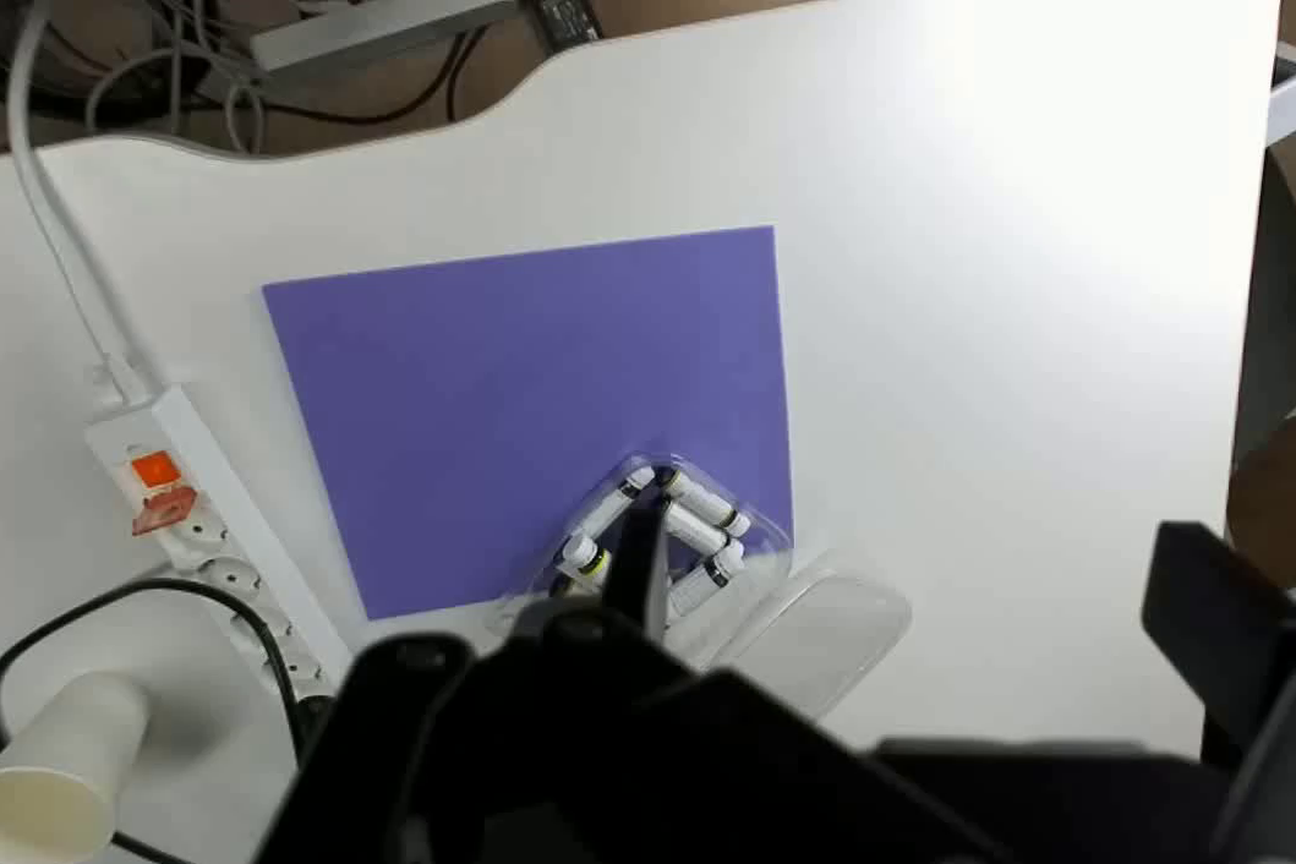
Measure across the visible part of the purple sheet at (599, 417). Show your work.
True size ≈ 32.3 cm
Endpoints: (315, 451), (783, 396)
Size in pixels = sqrt((783 - 315)^2 + (451 - 396)^2) = 471 px
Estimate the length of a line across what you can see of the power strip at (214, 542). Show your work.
True size ≈ 23.3 cm
Endpoints: (129, 410), (312, 694)
Size in pixels = sqrt((312 - 129)^2 + (694 - 410)^2) = 338 px
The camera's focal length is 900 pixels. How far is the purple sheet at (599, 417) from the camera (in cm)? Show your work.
Distance = focal length * true size / size in pixels = 900 * 32.3 / 471 = 61.7 cm
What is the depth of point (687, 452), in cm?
66.0
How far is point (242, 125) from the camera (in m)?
1.174
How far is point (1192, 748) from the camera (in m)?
0.937
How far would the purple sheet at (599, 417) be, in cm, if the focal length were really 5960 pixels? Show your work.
Distance = focal length * true size / size in pixels = 5960 * 32.3 / 471 = 408.7 cm
